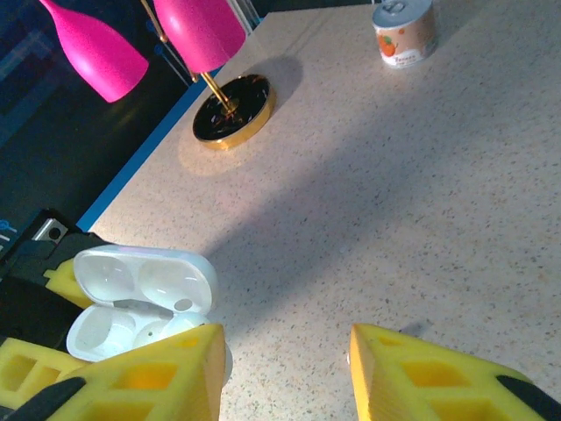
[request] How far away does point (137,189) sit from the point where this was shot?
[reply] Maybe 614mm.
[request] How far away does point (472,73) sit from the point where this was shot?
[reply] Maybe 409mm.
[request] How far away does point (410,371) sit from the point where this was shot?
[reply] Maybe 70mm.
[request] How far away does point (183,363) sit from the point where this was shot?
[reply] Maybe 69mm.
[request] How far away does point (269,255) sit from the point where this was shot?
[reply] Maybe 405mm.
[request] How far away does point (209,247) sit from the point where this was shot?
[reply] Maybe 455mm.
